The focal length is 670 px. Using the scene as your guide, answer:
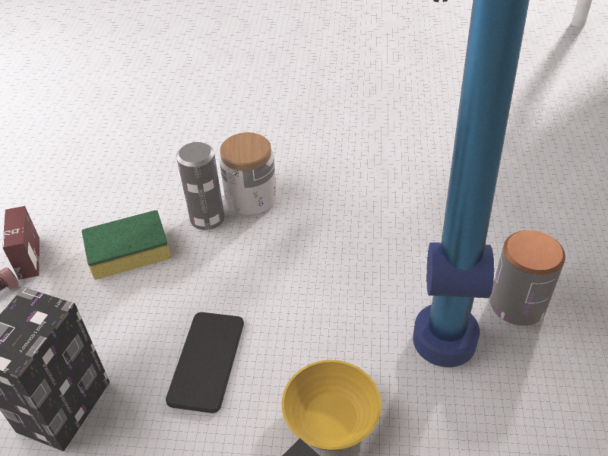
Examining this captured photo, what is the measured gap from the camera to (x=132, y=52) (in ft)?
4.54

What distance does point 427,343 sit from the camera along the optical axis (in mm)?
827

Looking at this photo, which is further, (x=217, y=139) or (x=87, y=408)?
(x=217, y=139)

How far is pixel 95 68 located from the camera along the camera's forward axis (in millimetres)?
1347

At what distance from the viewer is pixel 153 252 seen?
3.153 feet

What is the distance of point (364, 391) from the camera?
0.80 metres

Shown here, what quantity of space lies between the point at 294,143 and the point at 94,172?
0.34 meters

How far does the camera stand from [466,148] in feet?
2.15

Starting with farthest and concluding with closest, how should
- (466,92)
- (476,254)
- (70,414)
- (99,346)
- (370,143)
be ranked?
(370,143) > (99,346) > (70,414) > (476,254) > (466,92)

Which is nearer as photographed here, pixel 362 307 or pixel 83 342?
pixel 83 342

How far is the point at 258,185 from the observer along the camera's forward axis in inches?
39.17

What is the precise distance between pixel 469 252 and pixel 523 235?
0.516 feet

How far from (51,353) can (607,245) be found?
761mm

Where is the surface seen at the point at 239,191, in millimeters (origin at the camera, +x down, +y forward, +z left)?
(-54, 1002, 97)

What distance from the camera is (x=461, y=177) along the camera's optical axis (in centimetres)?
67.4

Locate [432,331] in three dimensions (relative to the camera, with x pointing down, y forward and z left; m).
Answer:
(0.128, 0.832, -0.159)

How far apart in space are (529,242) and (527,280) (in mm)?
51

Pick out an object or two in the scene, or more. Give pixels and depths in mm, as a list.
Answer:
- bowl [331,404]: 806 mm
- can [201,185]: 952 mm
- box [21,242]: 920 mm
